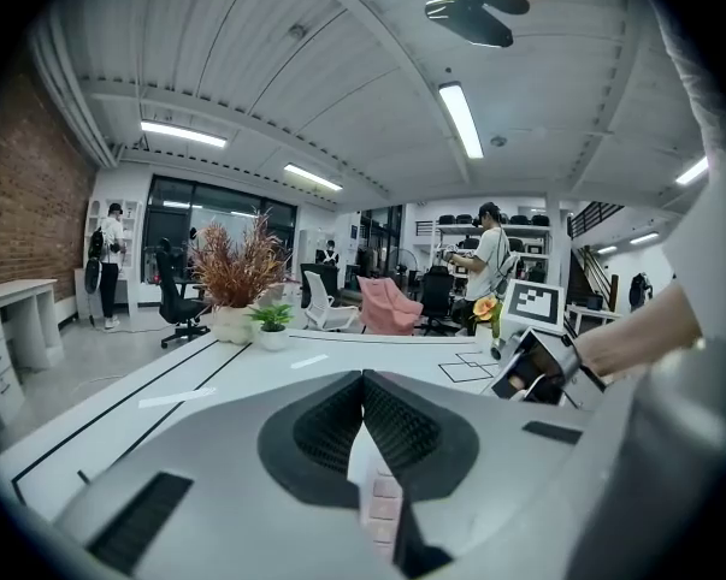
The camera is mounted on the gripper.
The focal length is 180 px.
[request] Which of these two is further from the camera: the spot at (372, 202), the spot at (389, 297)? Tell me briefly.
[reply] That would be the spot at (372, 202).
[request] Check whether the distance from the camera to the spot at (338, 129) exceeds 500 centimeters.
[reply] No.
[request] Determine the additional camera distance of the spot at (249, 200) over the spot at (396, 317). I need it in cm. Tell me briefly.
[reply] Approximately 134 centimeters.
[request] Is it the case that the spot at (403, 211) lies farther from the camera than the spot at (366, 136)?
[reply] Yes.
